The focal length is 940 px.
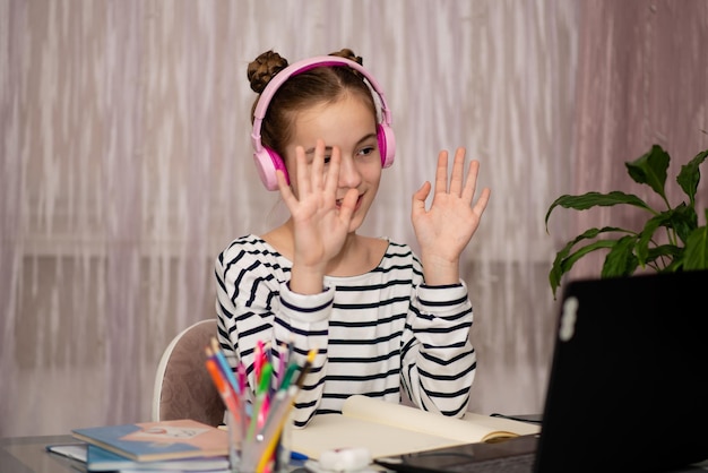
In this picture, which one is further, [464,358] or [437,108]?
[437,108]

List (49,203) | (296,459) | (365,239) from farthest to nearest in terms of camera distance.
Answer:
(49,203)
(365,239)
(296,459)

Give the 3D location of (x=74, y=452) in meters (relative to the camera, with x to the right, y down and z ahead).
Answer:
(-0.33, 0.25, 1.11)

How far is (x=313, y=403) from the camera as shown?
1.27m

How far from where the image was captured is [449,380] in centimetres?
144

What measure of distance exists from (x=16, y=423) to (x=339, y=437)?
1600 mm

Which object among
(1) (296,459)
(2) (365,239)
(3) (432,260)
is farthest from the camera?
(2) (365,239)

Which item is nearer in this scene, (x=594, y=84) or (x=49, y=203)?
(x=49, y=203)

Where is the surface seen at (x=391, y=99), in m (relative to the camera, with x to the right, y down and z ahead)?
(0.11, -0.40, 2.75)

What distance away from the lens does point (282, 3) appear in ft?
8.60

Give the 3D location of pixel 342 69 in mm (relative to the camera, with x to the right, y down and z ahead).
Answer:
(-20, -282, 1585)

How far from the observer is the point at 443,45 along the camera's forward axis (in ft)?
9.23

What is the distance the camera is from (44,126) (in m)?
2.44

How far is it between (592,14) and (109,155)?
1507 millimetres

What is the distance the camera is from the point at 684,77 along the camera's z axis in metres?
2.75

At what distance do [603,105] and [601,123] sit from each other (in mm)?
56

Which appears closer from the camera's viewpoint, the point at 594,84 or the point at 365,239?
the point at 365,239

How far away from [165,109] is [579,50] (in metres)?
1.30

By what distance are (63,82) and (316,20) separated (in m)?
0.71

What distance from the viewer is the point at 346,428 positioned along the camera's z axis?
1176 mm

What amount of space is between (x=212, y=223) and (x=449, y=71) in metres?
0.85

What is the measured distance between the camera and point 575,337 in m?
0.79

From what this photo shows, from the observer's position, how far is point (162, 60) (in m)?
2.52
